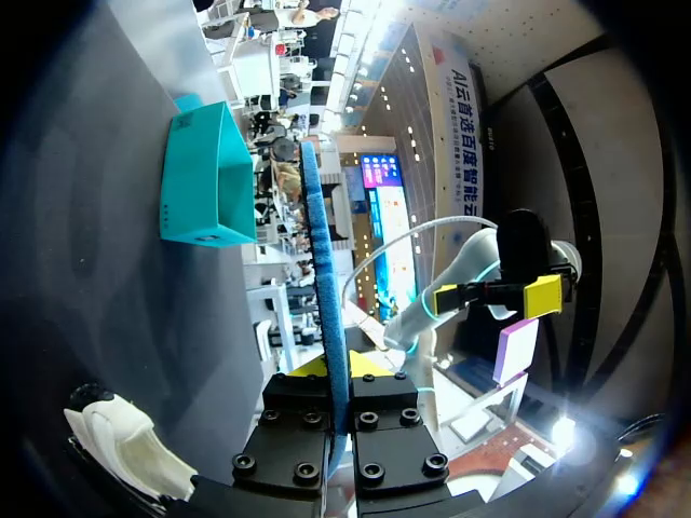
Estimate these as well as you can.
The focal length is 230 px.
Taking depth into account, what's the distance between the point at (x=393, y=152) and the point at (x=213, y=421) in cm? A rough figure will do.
719 centimetres
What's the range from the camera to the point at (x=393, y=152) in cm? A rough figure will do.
624 centimetres
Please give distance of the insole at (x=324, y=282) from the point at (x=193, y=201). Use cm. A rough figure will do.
42 centimetres
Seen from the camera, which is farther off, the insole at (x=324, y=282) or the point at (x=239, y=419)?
The point at (x=239, y=419)
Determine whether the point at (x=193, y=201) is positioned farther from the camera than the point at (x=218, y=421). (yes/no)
No
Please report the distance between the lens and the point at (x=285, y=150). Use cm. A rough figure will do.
249 centimetres
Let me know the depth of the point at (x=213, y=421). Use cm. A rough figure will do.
40 centimetres
